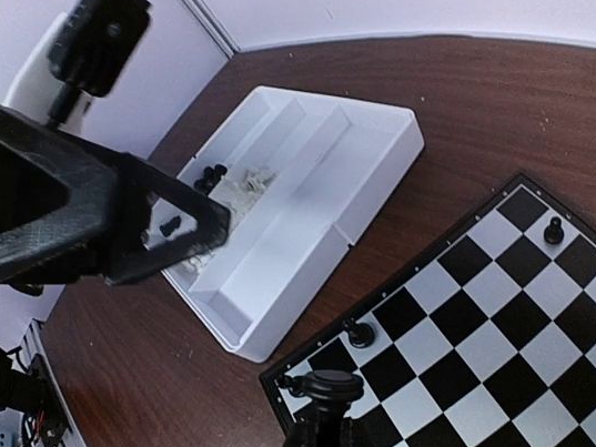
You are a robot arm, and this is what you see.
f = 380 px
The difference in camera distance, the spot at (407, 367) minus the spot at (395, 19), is -26.9 centimeters.
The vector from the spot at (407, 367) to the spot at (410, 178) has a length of 18.3 centimeters.
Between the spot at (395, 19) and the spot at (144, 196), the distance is 49.9 centimeters.
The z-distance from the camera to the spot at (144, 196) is 17.7 centimeters.
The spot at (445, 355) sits 23.0 centimeters from the camera.
